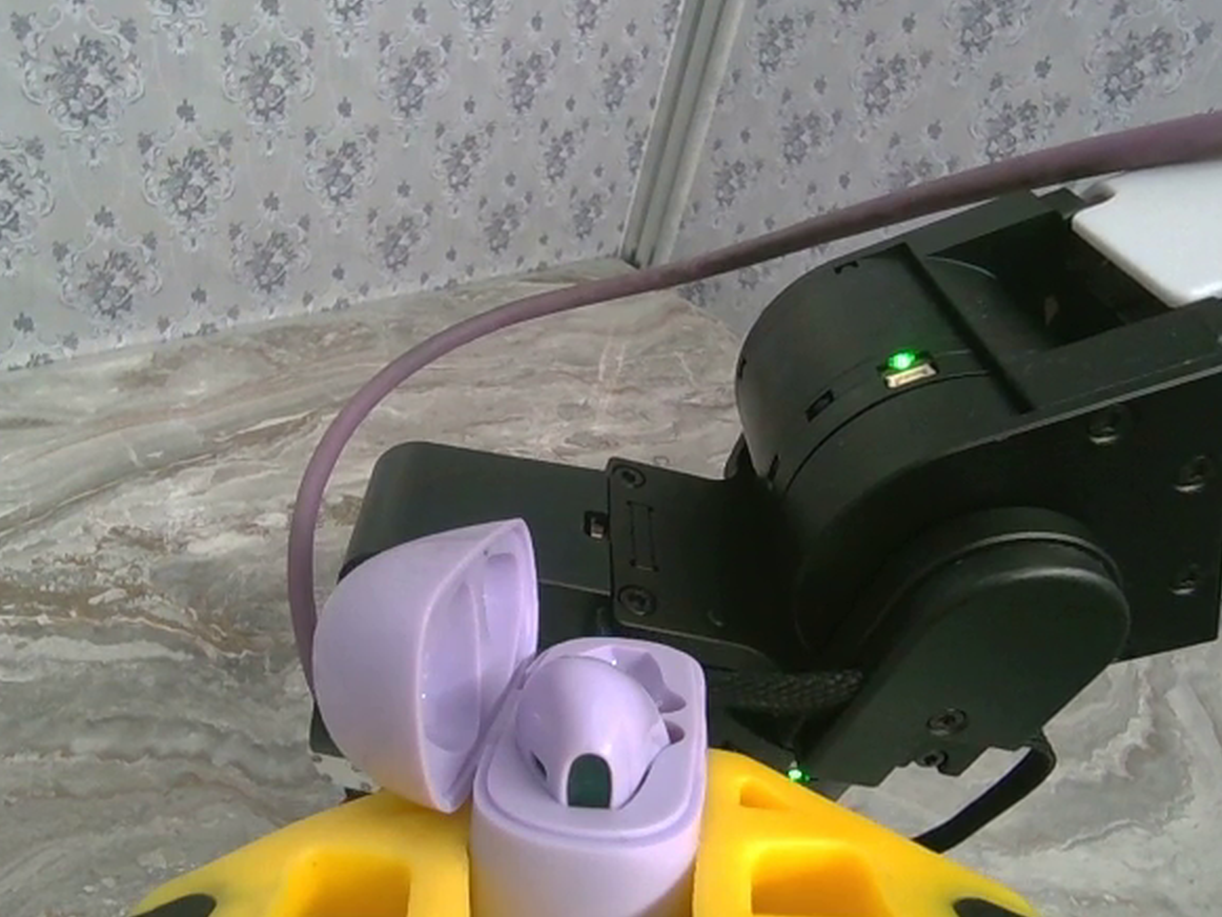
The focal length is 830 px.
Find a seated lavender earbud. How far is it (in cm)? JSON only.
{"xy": [592, 732], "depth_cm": 6.8}
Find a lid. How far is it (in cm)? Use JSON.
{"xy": [423, 636], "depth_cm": 6.7}
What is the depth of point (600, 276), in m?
0.821
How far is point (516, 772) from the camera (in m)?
0.071
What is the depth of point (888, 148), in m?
0.712
